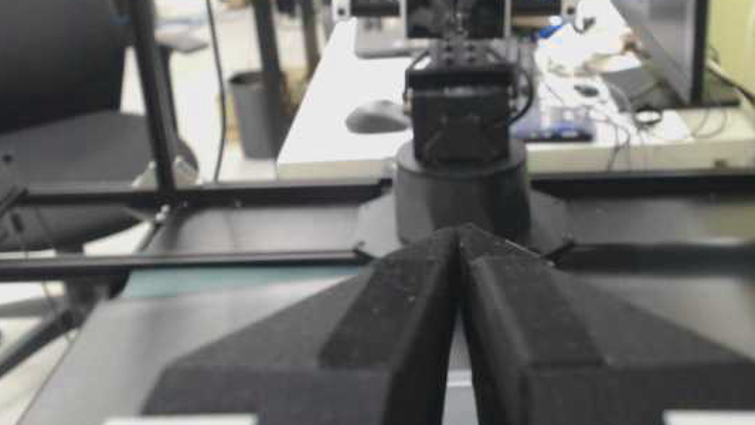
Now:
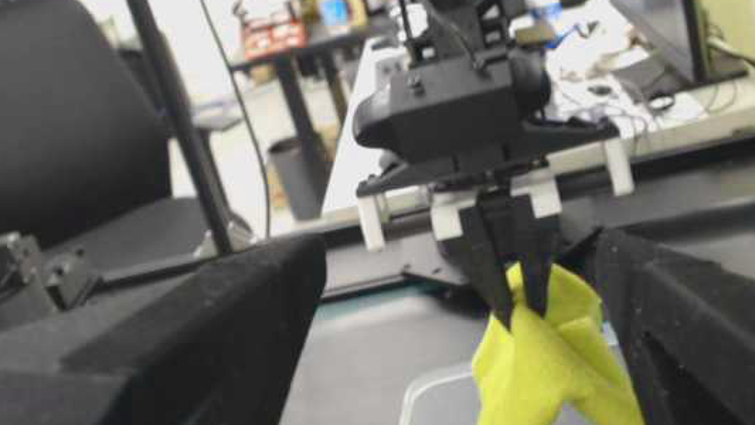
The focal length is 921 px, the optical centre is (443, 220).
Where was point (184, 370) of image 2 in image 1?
on the gripper
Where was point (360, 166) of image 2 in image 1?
[325, 126]
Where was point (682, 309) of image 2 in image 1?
on the gripper
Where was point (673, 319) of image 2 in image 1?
on the gripper
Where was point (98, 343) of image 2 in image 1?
on the gripper
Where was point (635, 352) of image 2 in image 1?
on the gripper
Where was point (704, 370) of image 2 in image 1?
on the gripper
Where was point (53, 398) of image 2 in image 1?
on the gripper
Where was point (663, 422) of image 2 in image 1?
on the gripper
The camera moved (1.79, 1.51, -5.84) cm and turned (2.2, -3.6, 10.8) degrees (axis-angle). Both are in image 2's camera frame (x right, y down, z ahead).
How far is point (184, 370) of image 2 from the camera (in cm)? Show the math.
Match in image 1: it moves with the camera, so can't triangulate
Depth: about 9.7 cm
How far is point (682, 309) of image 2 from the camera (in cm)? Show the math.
Match in image 1: it moves with the camera, so can't triangulate
Depth: about 11.2 cm
